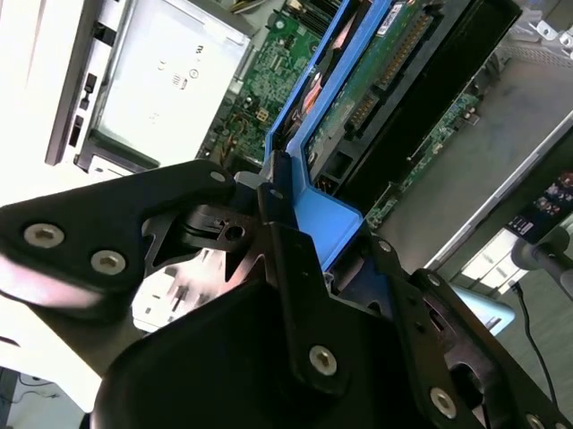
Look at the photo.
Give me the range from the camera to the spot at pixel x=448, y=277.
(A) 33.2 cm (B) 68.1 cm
A
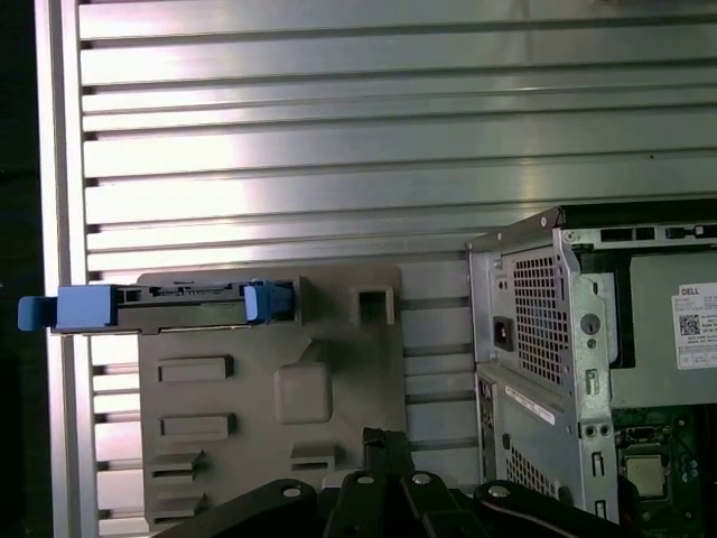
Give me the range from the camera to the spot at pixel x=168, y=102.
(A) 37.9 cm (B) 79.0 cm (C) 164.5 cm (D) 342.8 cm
A
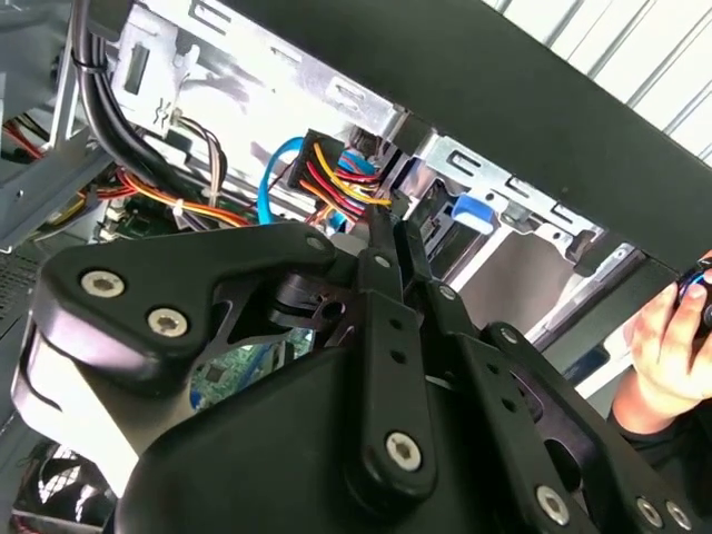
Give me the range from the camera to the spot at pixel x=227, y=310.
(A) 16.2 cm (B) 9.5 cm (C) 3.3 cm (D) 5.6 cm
B
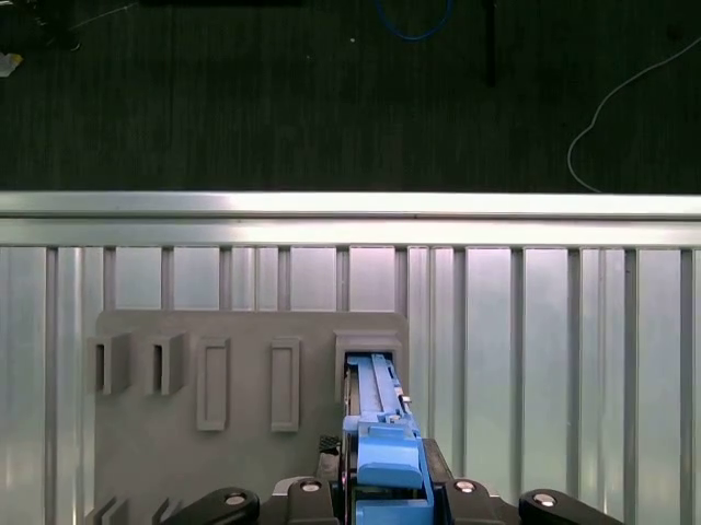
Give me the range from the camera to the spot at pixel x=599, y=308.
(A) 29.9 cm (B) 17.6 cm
A
